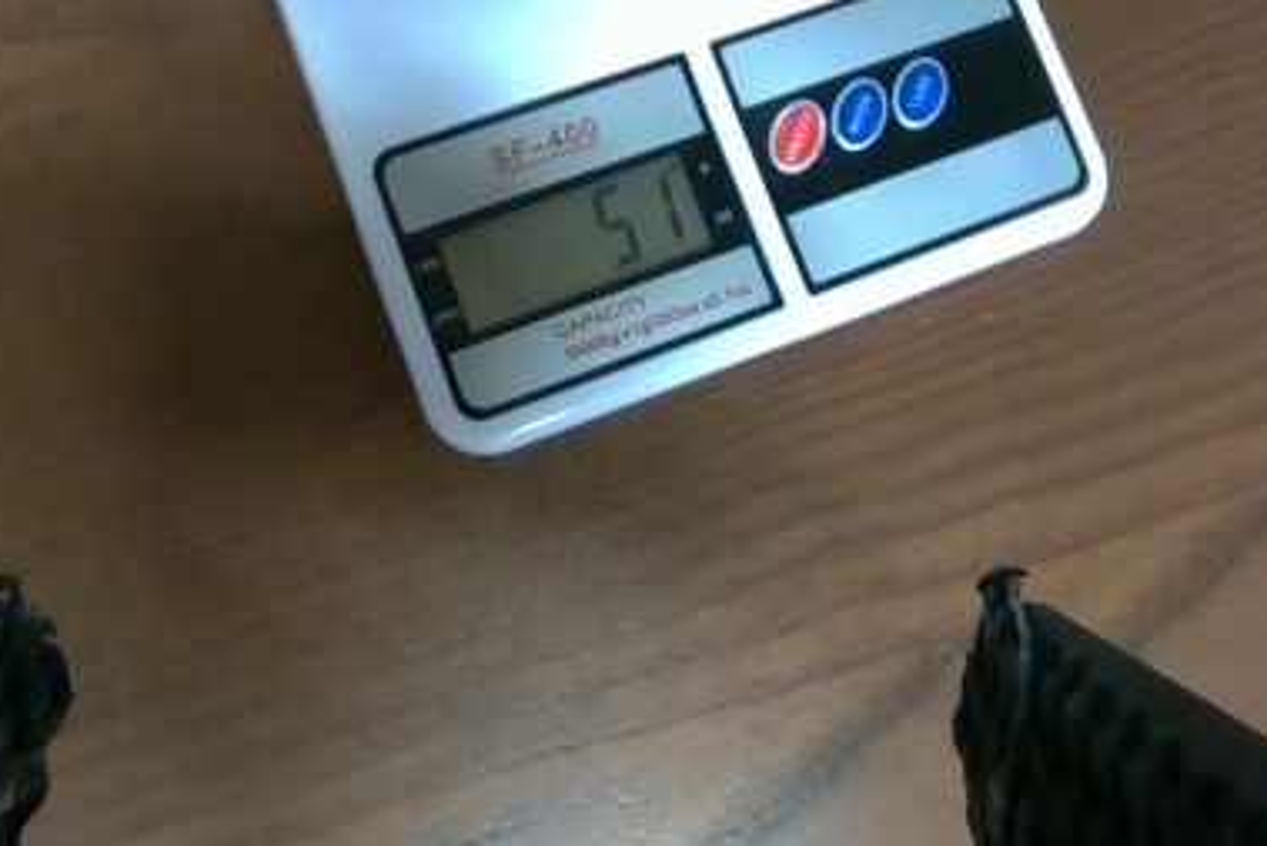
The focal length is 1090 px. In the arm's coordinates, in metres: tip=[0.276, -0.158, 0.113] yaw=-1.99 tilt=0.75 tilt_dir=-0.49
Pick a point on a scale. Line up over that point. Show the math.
Scale: at (693, 95)
Spot straight below the gripper: (473, 635)
Gap right in the image ≈ 0.043 m
Gap up in the image ≈ 0.106 m
Image right, in the arm's axes = (cos(yaw), sin(yaw)) = (cos(-1.99), sin(-1.99)) = (-0.407, -0.913)
Image up, in the arm's axes = (-sin(yaw), cos(yaw)) = (0.913, -0.407)
Move = gap right × image right + gap up × image up = 0.043 × (-0.407, -0.913) + 0.106 × (0.913, -0.407) = (0.079, -0.082) m
New position = tip + move = (0.276, -0.158) + (0.079, -0.082) = (0.355, -0.240) m
Length of the move = √(0.079² + (-0.082)²) = 0.114 m
Lined up already (within 0.02 m)? 0.114 ≥ 0.02, so no
